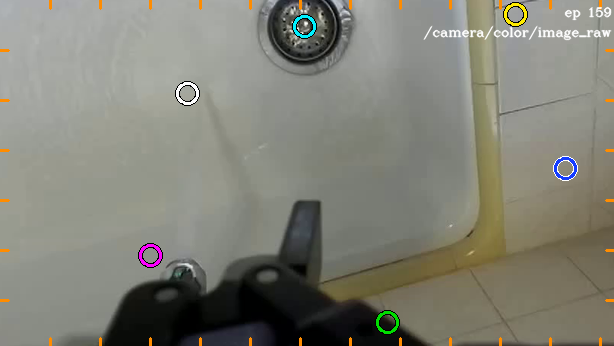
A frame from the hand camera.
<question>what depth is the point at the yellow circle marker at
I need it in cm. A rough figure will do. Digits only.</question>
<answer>52</answer>
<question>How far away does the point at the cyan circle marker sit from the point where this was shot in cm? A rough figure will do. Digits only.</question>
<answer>67</answer>
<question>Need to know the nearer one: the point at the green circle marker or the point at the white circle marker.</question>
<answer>point at the green circle marker</answer>
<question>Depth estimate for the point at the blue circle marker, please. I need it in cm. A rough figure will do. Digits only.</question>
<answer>60</answer>
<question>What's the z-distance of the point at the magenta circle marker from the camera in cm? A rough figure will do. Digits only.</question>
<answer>71</answer>
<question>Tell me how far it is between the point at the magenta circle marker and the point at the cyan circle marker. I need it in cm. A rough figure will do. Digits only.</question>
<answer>34</answer>
